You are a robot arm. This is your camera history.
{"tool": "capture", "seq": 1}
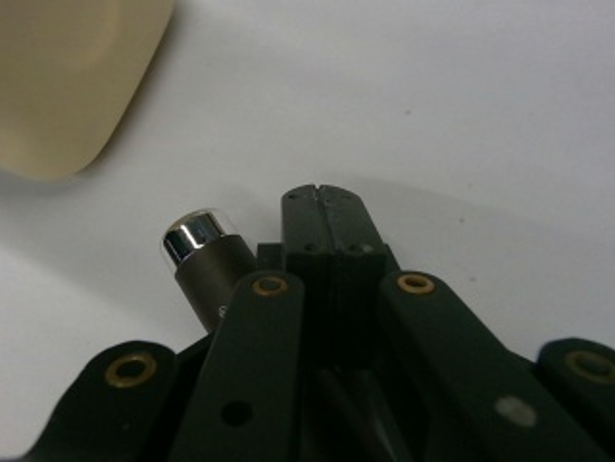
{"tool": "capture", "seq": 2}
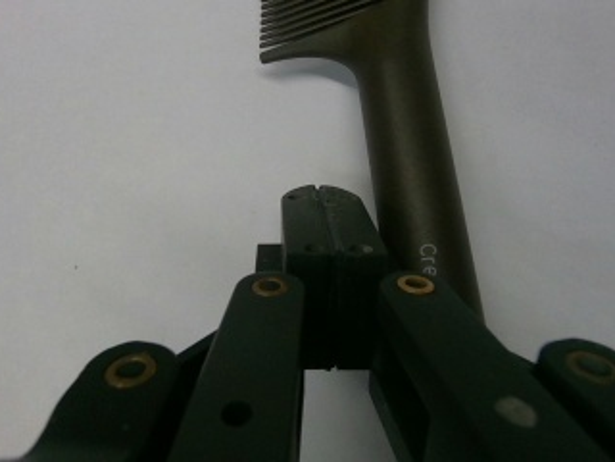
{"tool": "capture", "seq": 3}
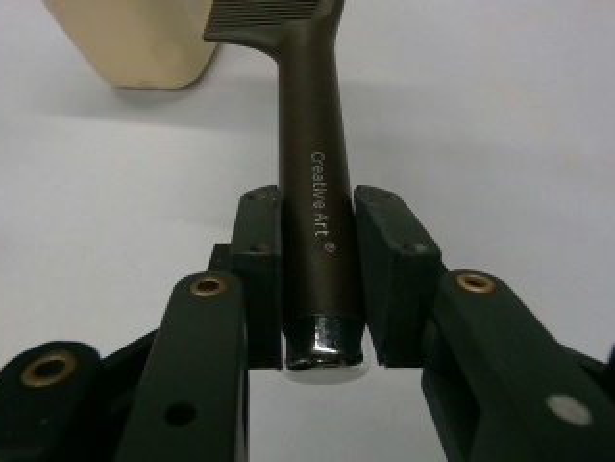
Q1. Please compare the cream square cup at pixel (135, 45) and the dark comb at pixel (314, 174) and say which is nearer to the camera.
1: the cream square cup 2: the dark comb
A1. 2: the dark comb

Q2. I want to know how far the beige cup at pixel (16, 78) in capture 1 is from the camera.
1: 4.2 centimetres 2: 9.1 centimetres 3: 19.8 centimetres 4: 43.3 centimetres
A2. 2: 9.1 centimetres

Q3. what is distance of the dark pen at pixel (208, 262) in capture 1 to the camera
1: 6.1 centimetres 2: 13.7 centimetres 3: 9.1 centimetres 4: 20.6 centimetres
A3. 3: 9.1 centimetres

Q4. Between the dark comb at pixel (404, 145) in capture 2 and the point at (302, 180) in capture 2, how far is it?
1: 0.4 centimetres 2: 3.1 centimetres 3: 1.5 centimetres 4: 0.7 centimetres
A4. 2: 3.1 centimetres

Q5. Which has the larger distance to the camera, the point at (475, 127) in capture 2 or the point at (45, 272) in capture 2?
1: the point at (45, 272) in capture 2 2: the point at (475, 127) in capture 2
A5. 1: the point at (45, 272) in capture 2

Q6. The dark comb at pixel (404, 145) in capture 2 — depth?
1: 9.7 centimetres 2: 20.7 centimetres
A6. 1: 9.7 centimetres

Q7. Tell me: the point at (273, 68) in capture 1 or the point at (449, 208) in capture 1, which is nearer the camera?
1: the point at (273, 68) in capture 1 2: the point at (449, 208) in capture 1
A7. 2: the point at (449, 208) in capture 1

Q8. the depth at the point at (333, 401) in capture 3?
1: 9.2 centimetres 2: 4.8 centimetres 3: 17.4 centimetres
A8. 3: 17.4 centimetres

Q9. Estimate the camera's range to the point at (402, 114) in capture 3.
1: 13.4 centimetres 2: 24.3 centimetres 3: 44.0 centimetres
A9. 2: 24.3 centimetres

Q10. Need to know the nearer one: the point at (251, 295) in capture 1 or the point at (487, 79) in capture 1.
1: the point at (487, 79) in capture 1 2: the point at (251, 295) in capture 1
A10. 2: the point at (251, 295) in capture 1

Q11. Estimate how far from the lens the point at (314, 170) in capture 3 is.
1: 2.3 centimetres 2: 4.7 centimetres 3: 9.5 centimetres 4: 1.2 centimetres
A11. 3: 9.5 centimetres

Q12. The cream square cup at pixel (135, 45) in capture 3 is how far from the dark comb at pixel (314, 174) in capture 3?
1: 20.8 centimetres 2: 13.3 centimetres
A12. 1: 20.8 centimetres

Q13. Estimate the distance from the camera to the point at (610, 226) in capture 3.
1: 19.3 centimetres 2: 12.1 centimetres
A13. 1: 19.3 centimetres

